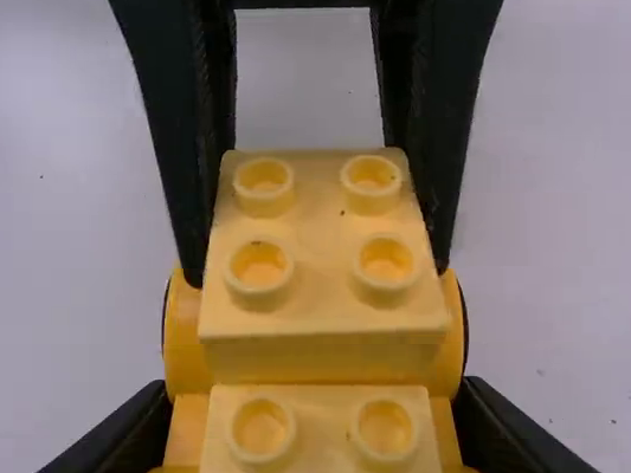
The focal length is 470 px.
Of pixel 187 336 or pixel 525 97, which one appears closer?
pixel 187 336

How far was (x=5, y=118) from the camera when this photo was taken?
175mm

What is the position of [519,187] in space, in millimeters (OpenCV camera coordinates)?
(69, -17, 156)

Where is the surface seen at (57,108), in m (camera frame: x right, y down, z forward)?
(-0.101, -0.050, 0.180)

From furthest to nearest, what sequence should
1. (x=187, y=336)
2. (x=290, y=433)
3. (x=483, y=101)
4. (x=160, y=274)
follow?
1. (x=483, y=101)
2. (x=160, y=274)
3. (x=187, y=336)
4. (x=290, y=433)

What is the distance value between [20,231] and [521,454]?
0.142 m

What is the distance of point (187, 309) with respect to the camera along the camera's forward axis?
8.4 centimetres

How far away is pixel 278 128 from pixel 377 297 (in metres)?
0.122

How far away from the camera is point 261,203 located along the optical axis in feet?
0.243

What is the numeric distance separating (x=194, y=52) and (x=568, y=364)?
0.110m

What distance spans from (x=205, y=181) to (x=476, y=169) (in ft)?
0.387

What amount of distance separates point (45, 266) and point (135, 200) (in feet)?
0.107

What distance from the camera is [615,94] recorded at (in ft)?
0.645

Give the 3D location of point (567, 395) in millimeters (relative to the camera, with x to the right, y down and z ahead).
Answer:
(60, 38, 109)

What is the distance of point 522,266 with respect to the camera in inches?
5.27

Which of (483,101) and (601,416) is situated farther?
(483,101)

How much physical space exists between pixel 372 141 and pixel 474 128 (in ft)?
0.136

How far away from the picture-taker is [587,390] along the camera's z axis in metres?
0.110

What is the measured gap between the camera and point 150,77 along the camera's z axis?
6.5cm

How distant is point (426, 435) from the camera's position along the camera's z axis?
2.52 inches

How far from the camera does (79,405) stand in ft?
0.344

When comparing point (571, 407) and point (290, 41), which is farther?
point (290, 41)

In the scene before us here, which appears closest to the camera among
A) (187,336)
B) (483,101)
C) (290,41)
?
(187,336)
